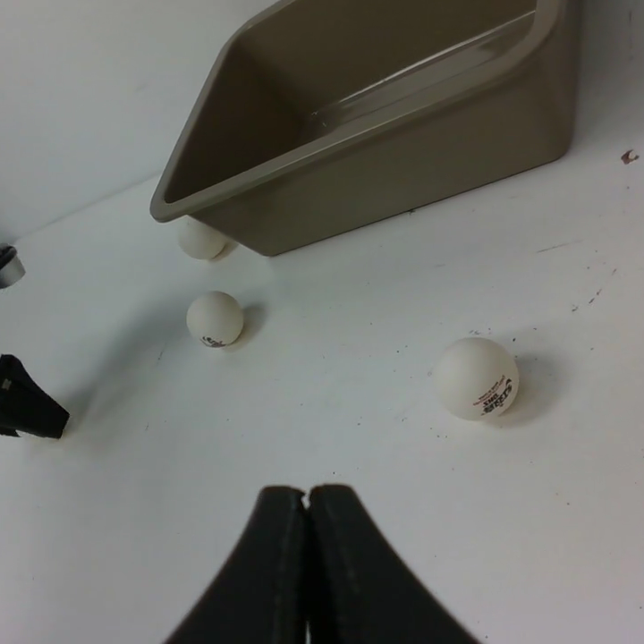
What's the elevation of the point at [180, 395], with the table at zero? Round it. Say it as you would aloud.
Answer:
zero centimetres
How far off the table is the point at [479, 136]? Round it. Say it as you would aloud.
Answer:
five centimetres
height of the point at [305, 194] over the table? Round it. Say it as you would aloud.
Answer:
six centimetres
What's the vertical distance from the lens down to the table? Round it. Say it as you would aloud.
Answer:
thirty-two centimetres
